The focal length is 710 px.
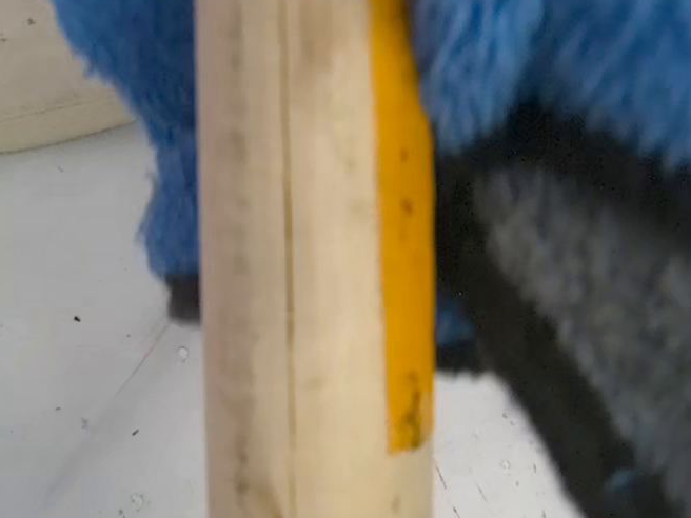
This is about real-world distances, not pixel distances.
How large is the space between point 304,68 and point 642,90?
0.03 metres

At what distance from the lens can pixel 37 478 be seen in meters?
0.23

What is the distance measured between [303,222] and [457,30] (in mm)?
20

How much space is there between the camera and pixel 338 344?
0.202 feet

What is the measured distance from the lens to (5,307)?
0.856ft

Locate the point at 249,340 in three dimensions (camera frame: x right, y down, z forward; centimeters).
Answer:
(-0.9, 0.7, 6.3)

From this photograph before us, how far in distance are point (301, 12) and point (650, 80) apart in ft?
0.09

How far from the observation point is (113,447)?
9.34 inches

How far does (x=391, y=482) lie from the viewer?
0.207ft

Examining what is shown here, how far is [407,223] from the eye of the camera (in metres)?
0.07

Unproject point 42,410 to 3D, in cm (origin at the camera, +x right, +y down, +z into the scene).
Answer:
(-10.5, 5.0, 24.1)

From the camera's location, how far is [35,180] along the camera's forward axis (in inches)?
11.62

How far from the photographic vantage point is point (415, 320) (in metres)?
0.07

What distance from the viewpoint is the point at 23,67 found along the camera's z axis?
0.31m

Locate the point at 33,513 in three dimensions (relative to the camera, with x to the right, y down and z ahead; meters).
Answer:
(-0.102, 0.078, 0.222)
